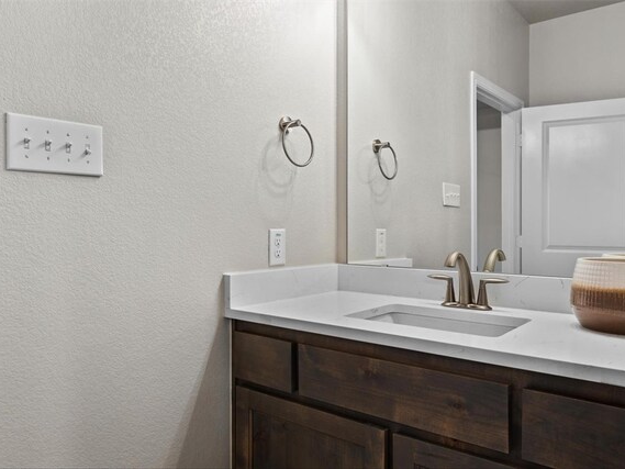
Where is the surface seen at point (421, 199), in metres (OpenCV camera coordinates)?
(0.35, -0.11, 1.66)

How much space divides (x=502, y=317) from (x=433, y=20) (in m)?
0.98

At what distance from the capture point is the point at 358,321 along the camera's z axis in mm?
1213

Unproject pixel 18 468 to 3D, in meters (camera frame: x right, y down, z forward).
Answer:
(-0.59, 0.47, 1.02)

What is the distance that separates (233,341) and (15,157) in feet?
2.37

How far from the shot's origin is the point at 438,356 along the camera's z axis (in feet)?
3.36

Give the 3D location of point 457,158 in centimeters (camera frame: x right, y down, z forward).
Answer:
(44, -23, 158)

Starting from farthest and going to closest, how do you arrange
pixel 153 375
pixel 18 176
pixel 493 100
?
1. pixel 493 100
2. pixel 153 375
3. pixel 18 176

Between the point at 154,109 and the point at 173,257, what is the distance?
366 mm

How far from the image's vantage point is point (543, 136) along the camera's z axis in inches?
54.2

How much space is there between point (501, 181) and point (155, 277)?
97 cm

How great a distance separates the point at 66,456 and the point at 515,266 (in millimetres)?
1201

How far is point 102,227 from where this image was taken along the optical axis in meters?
1.14

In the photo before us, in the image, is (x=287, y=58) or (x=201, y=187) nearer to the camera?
(x=201, y=187)

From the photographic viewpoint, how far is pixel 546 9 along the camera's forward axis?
4.56 feet

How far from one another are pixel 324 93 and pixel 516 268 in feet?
2.76

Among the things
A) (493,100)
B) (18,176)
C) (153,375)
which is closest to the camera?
(18,176)

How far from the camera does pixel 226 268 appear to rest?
1.43 meters

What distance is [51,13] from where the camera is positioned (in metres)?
1.05

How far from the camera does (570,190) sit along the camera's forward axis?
1.32 metres

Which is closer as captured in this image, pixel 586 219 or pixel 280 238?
pixel 586 219

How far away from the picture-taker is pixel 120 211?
1.17m
